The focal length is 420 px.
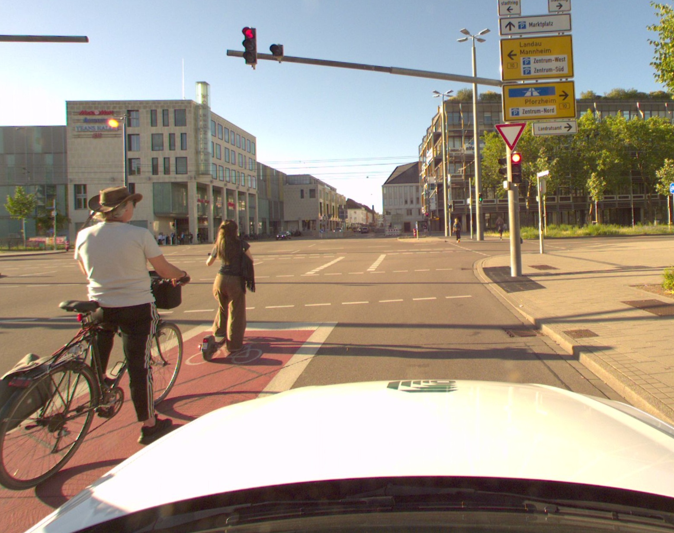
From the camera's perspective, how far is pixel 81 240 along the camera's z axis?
128 inches

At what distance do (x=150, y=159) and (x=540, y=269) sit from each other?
215ft

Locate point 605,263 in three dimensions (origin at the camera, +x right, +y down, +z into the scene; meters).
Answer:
(8.37, -0.02, 11.84)

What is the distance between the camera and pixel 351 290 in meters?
9.67

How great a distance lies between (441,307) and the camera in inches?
291

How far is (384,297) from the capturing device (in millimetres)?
8601

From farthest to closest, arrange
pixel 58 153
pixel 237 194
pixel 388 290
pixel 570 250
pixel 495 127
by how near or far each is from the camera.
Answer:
pixel 237 194 > pixel 58 153 > pixel 570 250 > pixel 495 127 > pixel 388 290

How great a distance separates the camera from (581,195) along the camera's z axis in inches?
2385

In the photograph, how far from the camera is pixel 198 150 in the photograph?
2591 inches

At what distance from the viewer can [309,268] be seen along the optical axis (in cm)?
1515

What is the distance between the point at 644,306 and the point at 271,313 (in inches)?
242

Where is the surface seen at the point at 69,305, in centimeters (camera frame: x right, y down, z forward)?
(-165, 23, 309)

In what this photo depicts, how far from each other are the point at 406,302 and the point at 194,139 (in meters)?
65.4

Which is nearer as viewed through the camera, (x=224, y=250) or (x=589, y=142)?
(x=224, y=250)

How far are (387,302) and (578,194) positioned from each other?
68829mm

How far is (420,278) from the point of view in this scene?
11120 millimetres

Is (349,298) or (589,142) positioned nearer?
(349,298)

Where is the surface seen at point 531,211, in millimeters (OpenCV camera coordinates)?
(32718, -8866, 65464)

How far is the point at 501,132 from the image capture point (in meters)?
10.3

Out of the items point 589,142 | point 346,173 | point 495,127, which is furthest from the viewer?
point 589,142

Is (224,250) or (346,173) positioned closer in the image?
(224,250)

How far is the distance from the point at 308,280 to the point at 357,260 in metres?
6.49

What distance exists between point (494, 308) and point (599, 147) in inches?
2231
